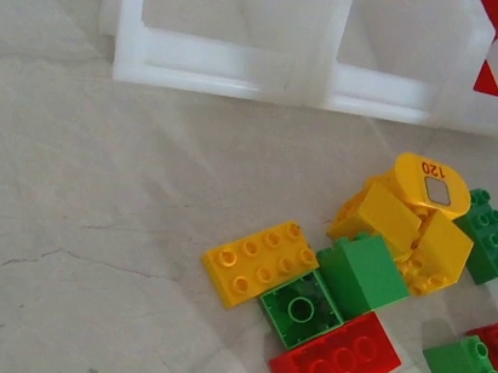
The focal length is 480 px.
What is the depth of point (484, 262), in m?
0.322
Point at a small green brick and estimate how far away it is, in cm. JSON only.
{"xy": [461, 368], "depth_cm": 26.8}
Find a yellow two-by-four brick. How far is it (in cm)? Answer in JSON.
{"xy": [246, 268], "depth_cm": 25.2}
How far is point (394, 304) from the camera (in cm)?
29.6
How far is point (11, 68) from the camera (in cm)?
25.8
